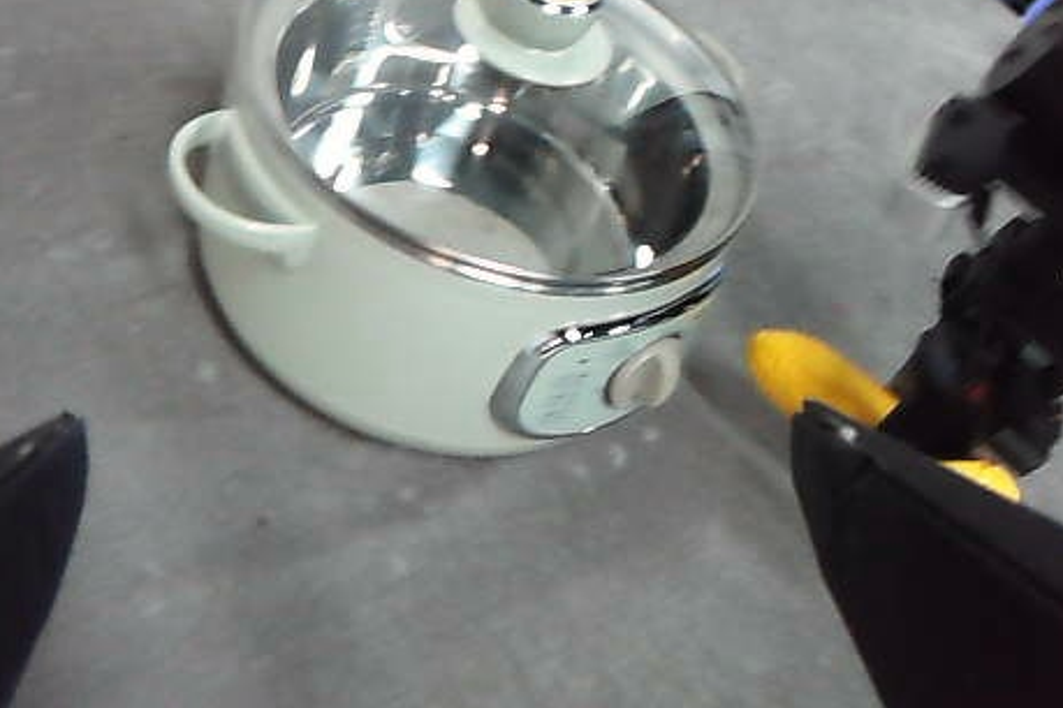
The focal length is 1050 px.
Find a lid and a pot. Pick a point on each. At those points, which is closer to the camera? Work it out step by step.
Lid: at (496, 116), depth: about 55.9 cm
Pot: at (357, 322), depth: about 41.5 cm
Depths: 41.5 < 55.9
Closer to the camera: pot
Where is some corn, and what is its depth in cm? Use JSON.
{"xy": [811, 371], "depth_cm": 49.7}
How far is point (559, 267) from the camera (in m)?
0.55
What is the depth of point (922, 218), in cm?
70.9
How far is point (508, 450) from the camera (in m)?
0.47
